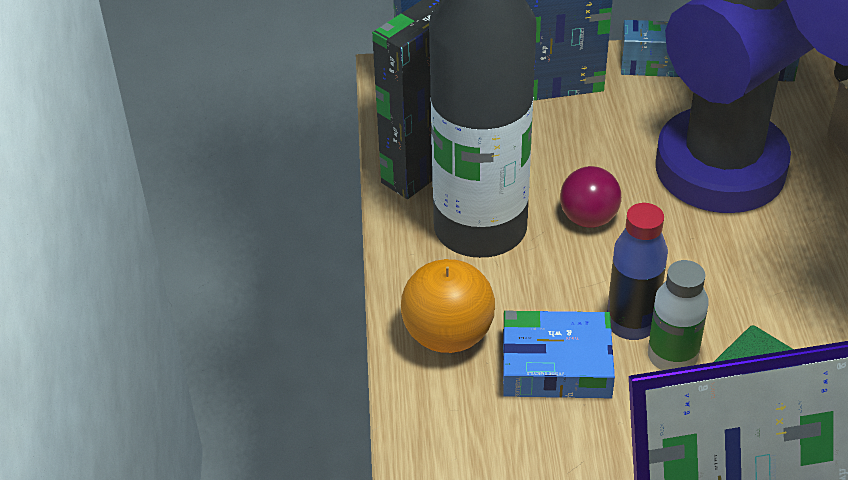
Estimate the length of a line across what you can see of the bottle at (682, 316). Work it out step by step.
Actual span ≈ 4.2 cm
Opposite edges: (653, 311), (705, 320)
Span in pixels = √((705 - 653)² + (320 - 311)²) = 53 px
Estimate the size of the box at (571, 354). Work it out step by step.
Actual span ≈ 9.0 cm
Opposite edges: (503, 354), (612, 354)
Span in pixels = 612 - 503 = 109 px
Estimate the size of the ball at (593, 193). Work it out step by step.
Actual span ≈ 5.5 cm
Opposite edges: (569, 218), (612, 175)
Span in pixels = √((612 - 569)² + (218 - 175)²) = 61 px
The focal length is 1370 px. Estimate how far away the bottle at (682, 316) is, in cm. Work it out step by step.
Depth = focal length · actual span / span in pixels = 1370 · 4.2 / 53 = 108.6 cm
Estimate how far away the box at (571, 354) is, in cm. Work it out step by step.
Depth = focal length · actual span / span in pixels = 1370 · 9.0 / 109 = 113.1 cm
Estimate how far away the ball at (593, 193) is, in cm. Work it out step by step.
Depth = focal length · actual span / span in pixels = 1370 · 5.5 / 61 = 123.5 cm
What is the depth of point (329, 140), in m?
2.444
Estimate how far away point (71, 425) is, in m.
1.192
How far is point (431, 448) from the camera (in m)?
1.106
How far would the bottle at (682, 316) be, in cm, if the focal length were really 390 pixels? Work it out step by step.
Depth = focal length · actual span / span in pixels = 390 · 4.2 / 53 = 30.9 cm
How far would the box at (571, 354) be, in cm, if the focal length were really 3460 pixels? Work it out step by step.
Depth = focal length · actual span / span in pixels = 3460 · 9.0 / 109 = 285.7 cm
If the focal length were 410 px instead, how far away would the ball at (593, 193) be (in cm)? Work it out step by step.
Depth = focal length · actual span / span in pixels = 410 · 5.5 / 61 = 37.0 cm
